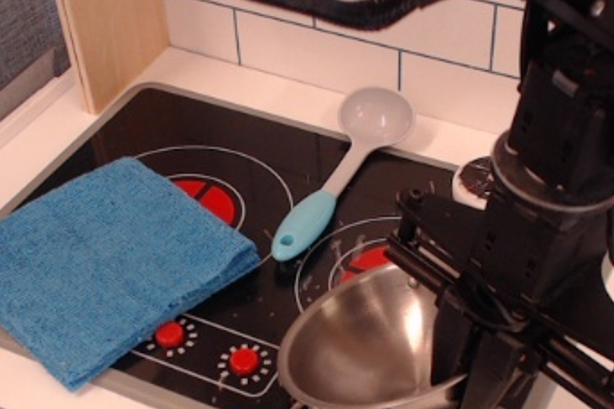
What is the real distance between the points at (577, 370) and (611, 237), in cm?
4.7
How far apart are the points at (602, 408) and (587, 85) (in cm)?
11.2
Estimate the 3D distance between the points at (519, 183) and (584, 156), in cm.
2.2
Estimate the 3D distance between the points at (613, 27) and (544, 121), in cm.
5.4
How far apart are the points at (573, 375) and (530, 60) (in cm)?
10.6
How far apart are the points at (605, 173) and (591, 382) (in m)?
0.073
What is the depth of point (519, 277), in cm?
34.7
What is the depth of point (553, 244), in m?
0.331
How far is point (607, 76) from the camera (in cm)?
30.5
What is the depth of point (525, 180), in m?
0.322
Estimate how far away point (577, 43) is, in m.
0.314
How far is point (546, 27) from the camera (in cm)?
31.3
